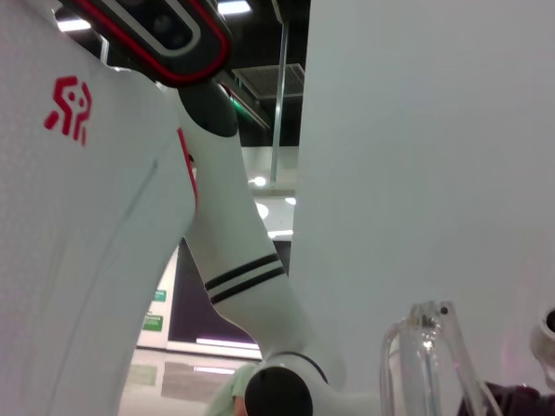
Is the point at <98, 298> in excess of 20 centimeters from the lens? yep
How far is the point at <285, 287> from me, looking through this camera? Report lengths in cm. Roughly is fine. I'd estimate 52 centimeters.
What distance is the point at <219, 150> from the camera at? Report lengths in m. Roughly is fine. The depth is 0.47 meters.
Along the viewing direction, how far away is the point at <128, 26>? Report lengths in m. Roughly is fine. Roughly 0.27 meters from the viewpoint.
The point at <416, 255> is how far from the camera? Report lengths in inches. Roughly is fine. Around 30 inches.
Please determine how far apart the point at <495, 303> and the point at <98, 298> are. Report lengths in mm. Approximately 555 millimeters.
